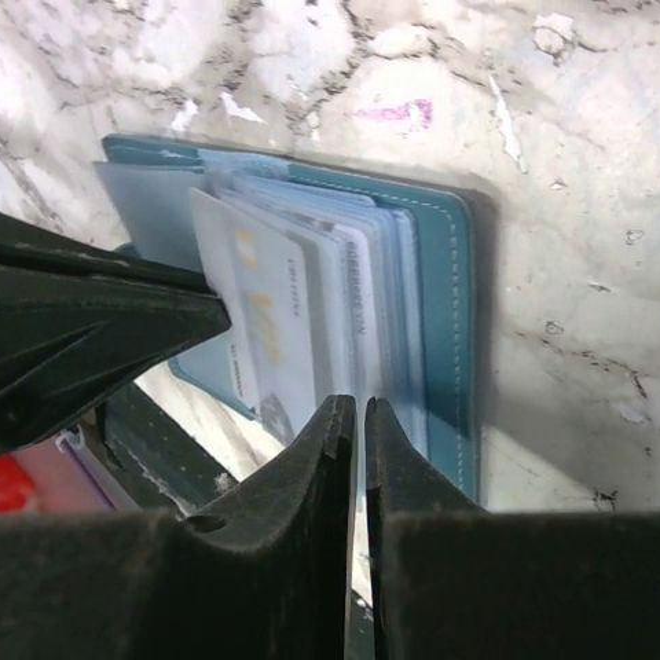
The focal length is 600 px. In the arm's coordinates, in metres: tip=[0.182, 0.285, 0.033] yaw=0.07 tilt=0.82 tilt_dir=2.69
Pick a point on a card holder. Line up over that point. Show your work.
Card holder: pixel (149, 165)
Where the gripper would land: (415, 374)
Gap right in the picture: about -0.104 m
Gap up in the picture: about 0.043 m
Picture right, in the arm's axes = (cos(yaw), sin(yaw)) = (cos(0.07), sin(0.07)) = (0.998, 0.070)
Picture up, in the arm's axes = (-sin(yaw), cos(yaw)) = (-0.070, 0.998)
Move = gap right * picture right + gap up * picture up = -0.104 * (0.998, 0.070) + 0.043 * (-0.070, 0.998) = (-0.107, 0.036) m
Target = tip + move = (0.182, 0.285) + (-0.107, 0.036) = (0.075, 0.321) m
Length of the move = sqrt((-0.107)^2 + 0.036^2) = 0.113 m
Lined up before the move (within 0.02 m)? 0.113 >= 0.02, so no
